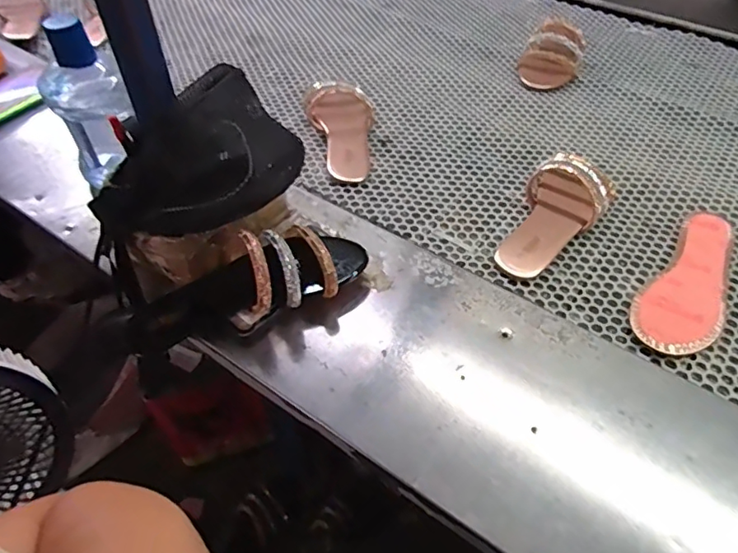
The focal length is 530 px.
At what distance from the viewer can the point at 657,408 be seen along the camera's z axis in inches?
19.38

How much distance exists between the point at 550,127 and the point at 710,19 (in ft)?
2.280

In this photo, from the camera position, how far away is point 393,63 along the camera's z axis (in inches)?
39.66

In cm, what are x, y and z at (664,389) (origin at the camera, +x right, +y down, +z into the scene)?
(28.1, 10.8, 50.8)

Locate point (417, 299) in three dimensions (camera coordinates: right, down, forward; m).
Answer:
(0.053, 0.025, 0.583)

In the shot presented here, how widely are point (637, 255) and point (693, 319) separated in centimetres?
11.9

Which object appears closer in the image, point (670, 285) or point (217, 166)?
point (217, 166)

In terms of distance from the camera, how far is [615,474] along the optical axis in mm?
450

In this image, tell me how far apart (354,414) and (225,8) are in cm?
105.9

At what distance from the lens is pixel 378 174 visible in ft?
2.514

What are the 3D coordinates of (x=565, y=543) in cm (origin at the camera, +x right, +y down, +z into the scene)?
(15.2, 20.7, 41.4)

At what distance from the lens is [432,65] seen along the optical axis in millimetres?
1016

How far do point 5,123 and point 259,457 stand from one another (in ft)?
2.731

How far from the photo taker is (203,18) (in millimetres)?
1150

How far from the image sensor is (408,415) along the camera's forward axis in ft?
1.614

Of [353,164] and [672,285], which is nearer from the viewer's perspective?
[672,285]

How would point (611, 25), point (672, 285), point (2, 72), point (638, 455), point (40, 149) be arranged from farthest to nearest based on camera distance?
point (611, 25)
point (2, 72)
point (40, 149)
point (672, 285)
point (638, 455)

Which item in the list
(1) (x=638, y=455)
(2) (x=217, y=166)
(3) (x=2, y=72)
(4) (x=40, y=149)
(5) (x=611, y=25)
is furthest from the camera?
(5) (x=611, y=25)

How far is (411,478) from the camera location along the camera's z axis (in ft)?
1.495

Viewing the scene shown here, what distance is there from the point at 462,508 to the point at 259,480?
34.71 inches

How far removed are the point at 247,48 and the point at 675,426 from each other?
3.169ft

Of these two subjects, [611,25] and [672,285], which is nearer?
[672,285]

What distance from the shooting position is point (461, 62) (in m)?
1.023
